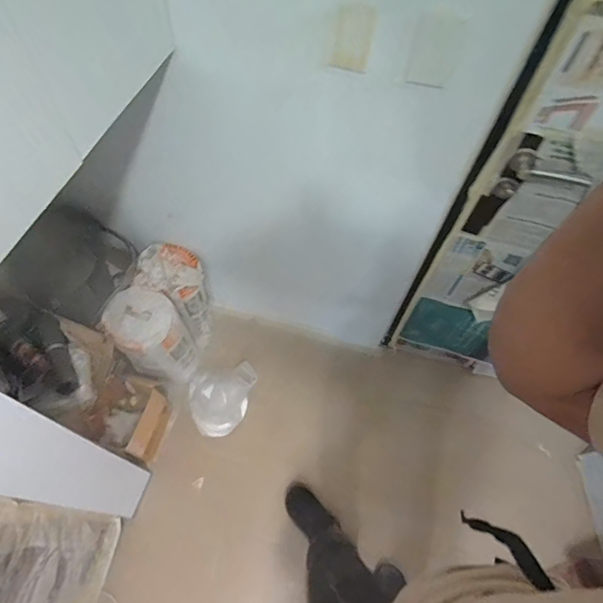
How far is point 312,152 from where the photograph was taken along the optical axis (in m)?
1.246

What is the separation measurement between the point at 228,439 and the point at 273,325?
51.7 centimetres

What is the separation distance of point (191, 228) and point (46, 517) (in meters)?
1.010

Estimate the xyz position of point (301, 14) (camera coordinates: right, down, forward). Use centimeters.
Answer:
(0.1, -56.5, 82.6)

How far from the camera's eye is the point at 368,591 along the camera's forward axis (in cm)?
121.6

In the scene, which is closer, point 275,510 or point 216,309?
point 275,510

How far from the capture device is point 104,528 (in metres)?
1.286

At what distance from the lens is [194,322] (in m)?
1.733

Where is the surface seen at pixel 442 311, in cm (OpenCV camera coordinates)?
(49.4, 3.5, 147.1)

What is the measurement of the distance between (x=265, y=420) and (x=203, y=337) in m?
0.434

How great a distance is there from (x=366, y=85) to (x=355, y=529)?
1381 millimetres

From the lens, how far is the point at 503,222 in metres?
1.064

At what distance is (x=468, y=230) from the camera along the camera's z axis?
1.130m

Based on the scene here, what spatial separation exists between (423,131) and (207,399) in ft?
3.726

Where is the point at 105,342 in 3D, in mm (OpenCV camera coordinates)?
(-659, 137, 1414)

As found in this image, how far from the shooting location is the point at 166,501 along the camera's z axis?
4.830 feet

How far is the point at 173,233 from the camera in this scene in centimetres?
160.4

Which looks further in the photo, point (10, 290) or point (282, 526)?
point (282, 526)

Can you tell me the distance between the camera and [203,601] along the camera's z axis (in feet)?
4.496

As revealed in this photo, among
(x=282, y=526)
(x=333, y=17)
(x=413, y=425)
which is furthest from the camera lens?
(x=413, y=425)

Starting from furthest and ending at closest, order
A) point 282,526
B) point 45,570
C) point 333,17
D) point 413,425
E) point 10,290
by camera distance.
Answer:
point 413,425 > point 282,526 > point 10,290 > point 45,570 > point 333,17

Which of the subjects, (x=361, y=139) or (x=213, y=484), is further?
(x=213, y=484)

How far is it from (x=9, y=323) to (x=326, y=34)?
1.203 meters
